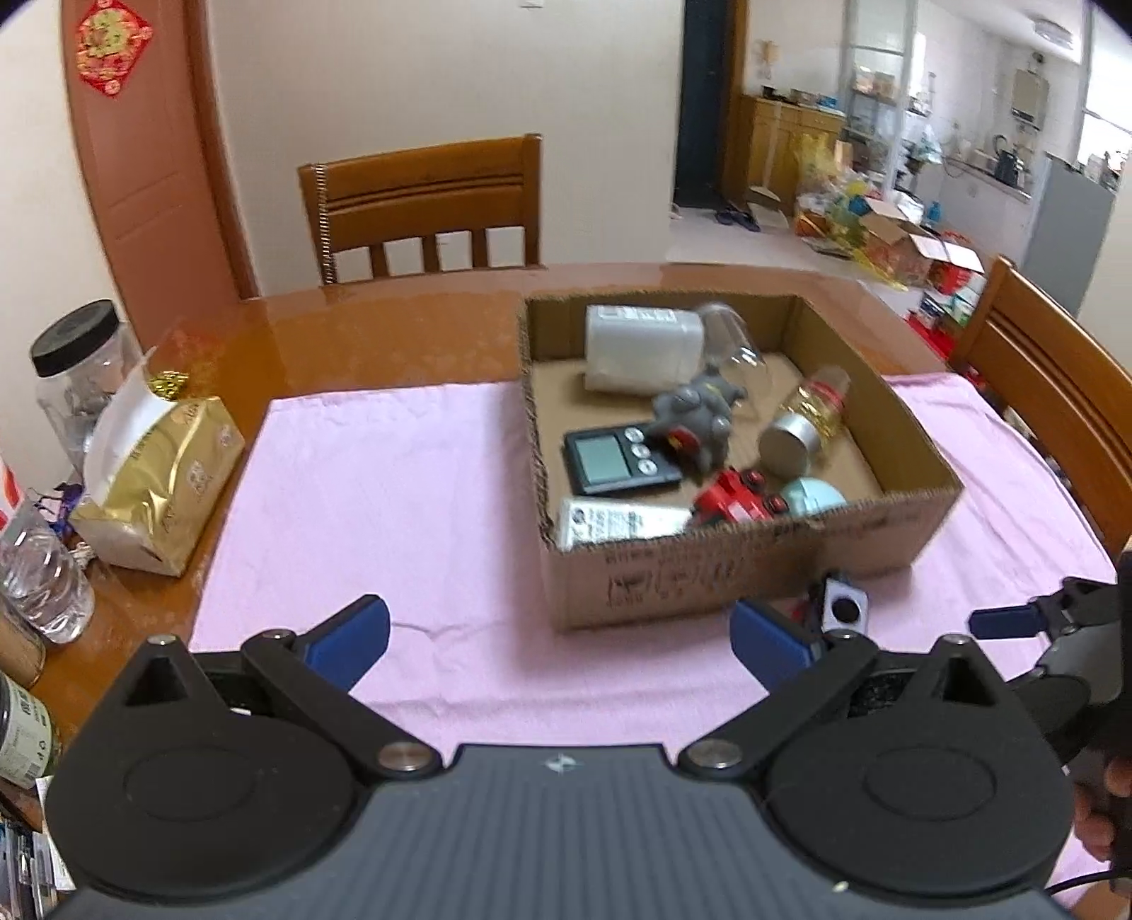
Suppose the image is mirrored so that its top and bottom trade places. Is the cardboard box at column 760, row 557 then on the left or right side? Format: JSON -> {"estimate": "right"}
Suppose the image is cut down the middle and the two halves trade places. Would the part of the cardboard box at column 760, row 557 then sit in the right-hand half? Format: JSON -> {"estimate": "no"}
